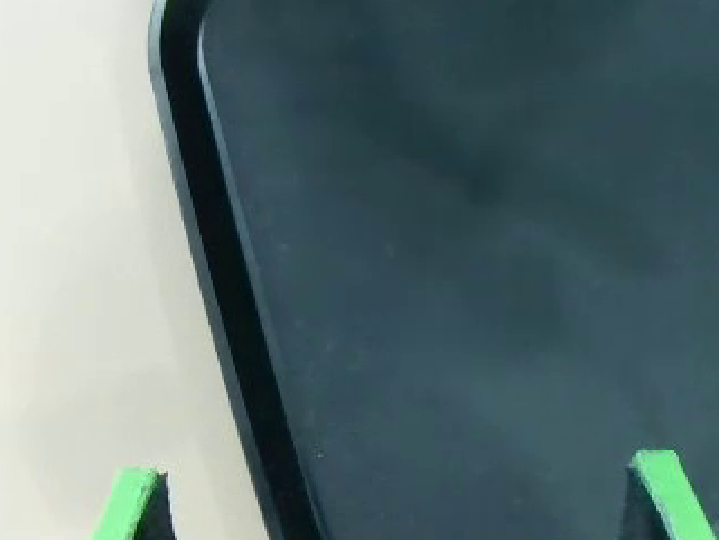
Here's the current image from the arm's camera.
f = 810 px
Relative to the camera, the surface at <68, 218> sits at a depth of 25.9 cm.
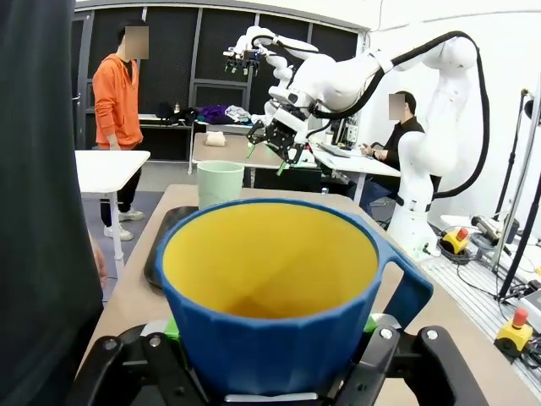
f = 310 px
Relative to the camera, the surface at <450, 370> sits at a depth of 7.2 cm.
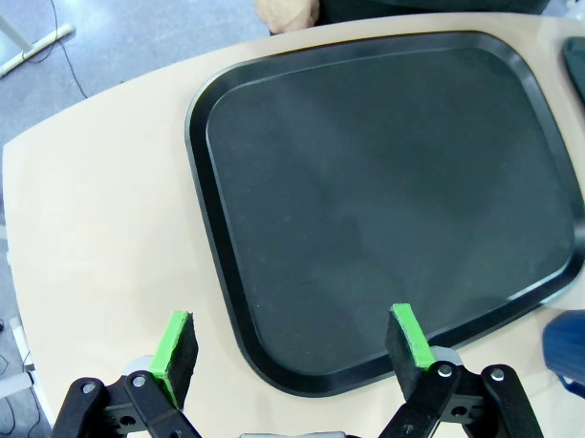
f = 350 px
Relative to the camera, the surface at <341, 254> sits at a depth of 25.1 cm.
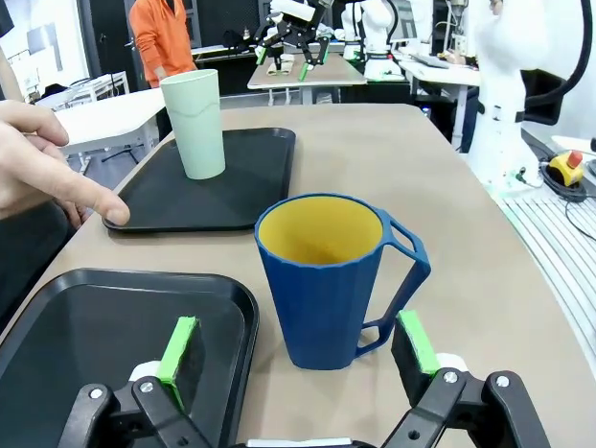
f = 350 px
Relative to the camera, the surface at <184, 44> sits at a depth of 185.7 cm.
